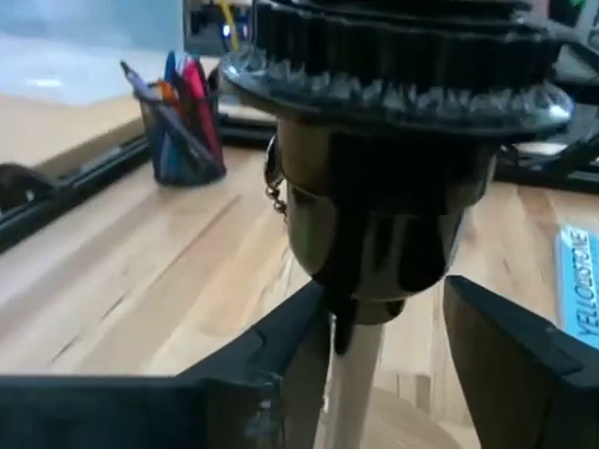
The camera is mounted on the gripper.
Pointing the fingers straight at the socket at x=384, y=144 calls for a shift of 5 millimeters to the left and 45 millimeters up.
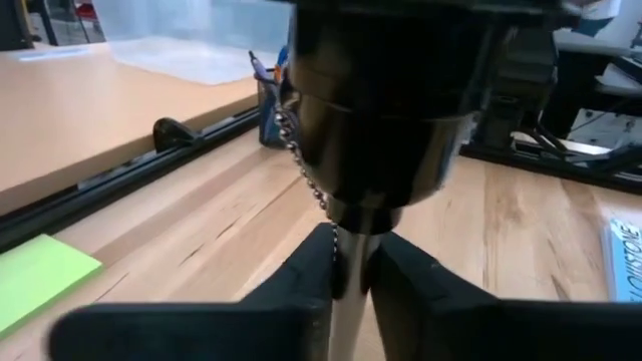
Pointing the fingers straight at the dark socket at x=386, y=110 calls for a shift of 1 millimeter to the right and 48 millimeters up.
